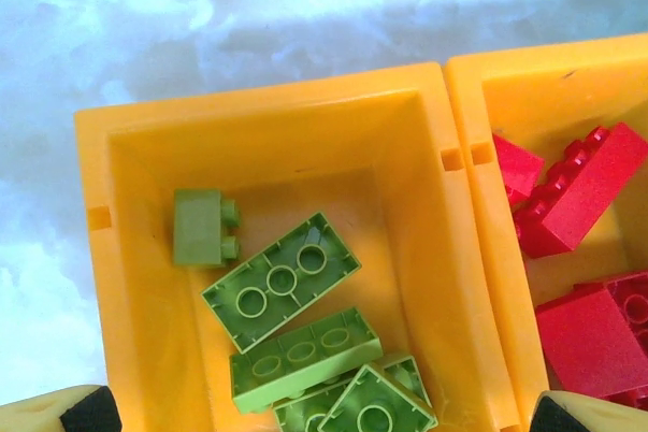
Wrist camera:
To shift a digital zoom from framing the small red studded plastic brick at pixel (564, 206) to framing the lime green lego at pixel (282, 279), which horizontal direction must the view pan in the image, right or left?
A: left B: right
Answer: A
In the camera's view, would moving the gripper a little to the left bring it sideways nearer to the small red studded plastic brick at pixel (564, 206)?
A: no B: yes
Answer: A
